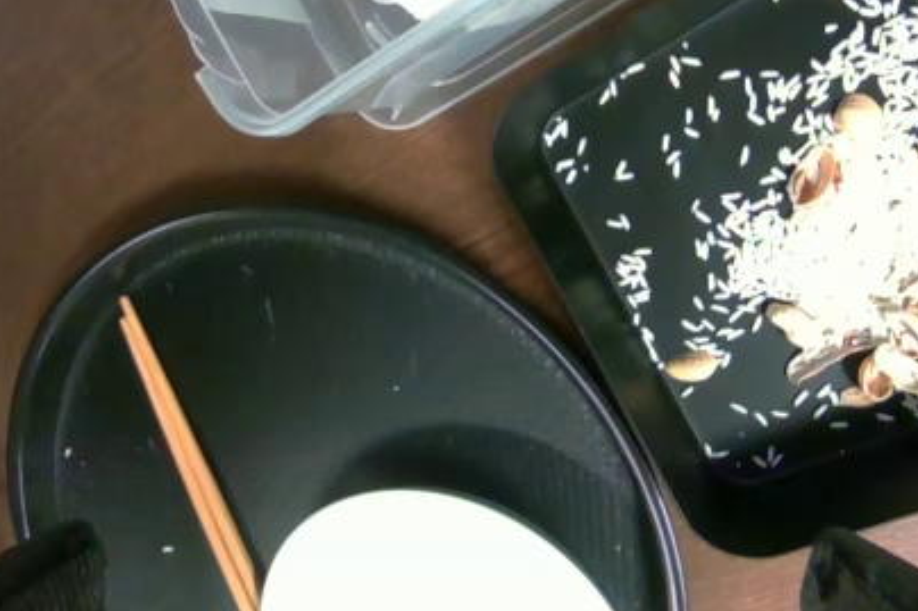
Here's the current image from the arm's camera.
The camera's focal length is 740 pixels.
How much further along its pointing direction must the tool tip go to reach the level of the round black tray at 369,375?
The fingertips would come level with the round black tray at 369,375 after a forward move of 22 centimetres.
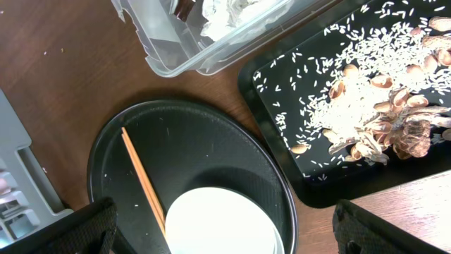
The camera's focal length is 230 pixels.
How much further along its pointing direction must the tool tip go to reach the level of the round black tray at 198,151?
The fingertips would come level with the round black tray at 198,151 after a forward move of 22 centimetres.
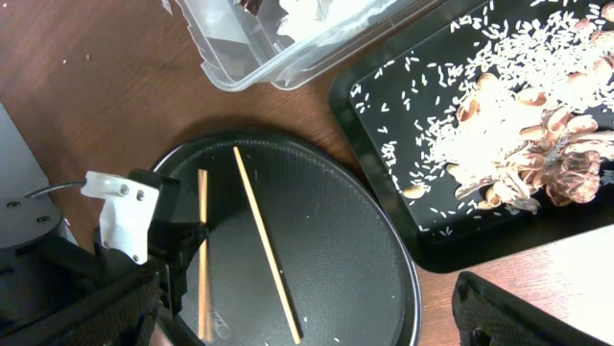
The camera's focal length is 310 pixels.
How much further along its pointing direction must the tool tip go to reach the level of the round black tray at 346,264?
The fingertips would come level with the round black tray at 346,264 after a forward move of 18 centimetres.
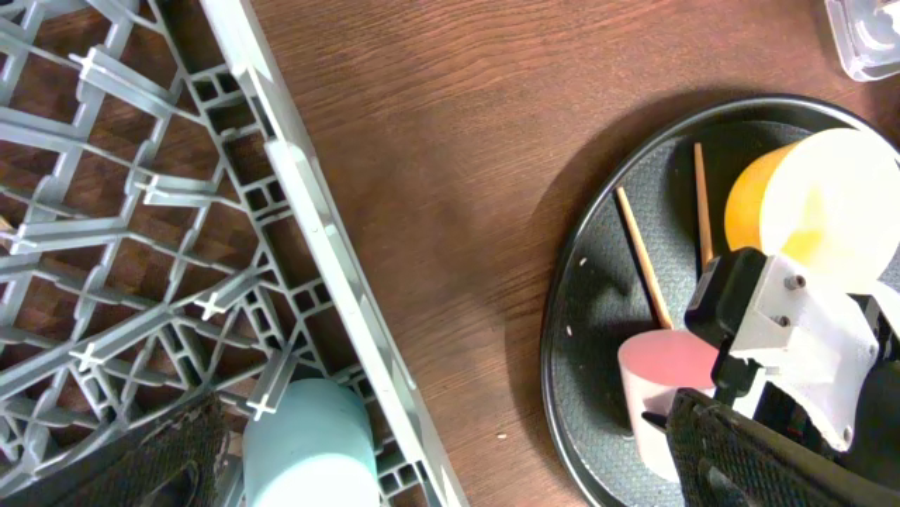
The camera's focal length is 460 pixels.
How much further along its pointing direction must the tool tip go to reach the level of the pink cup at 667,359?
The fingertips would come level with the pink cup at 667,359 after a forward move of 16 centimetres.
